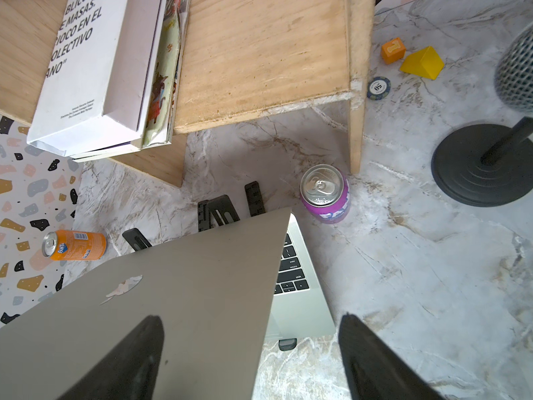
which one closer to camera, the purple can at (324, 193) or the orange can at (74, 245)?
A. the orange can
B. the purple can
B
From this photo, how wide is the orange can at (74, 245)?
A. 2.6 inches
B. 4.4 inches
A
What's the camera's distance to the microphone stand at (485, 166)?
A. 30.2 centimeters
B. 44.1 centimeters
A
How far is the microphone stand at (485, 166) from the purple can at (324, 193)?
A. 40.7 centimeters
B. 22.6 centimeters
B
